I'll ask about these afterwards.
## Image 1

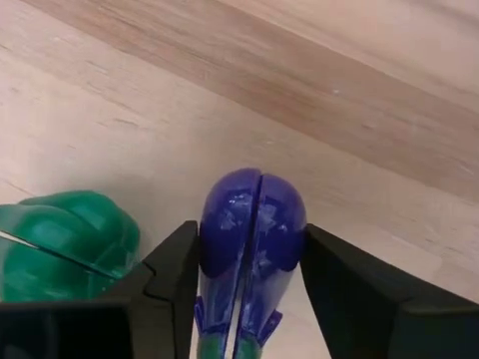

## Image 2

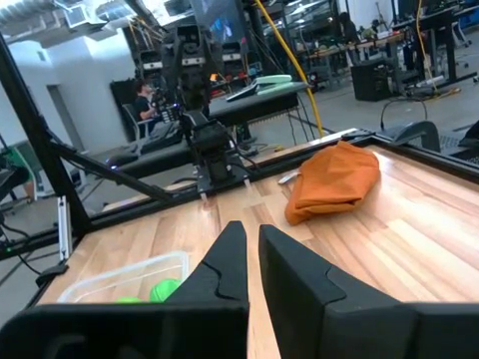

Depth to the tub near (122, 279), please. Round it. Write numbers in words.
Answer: forty centimetres
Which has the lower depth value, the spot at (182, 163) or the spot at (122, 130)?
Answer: the spot at (182, 163)
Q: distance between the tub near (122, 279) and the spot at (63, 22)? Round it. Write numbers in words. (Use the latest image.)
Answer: five hundred twenty-six centimetres
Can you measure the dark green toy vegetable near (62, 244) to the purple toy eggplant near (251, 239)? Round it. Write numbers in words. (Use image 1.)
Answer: five centimetres
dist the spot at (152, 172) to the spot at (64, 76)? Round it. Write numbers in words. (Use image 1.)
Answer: five centimetres
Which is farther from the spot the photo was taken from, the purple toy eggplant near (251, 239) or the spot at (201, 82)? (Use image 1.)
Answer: the spot at (201, 82)
